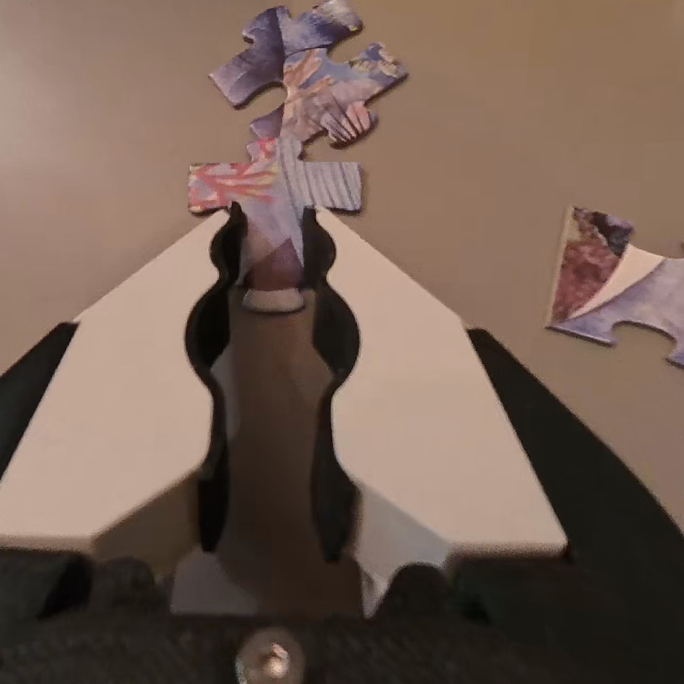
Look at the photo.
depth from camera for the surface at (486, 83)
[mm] 163
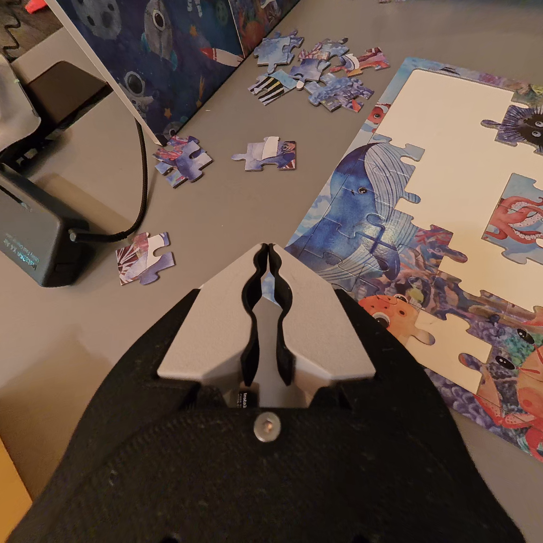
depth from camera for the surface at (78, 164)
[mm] 238
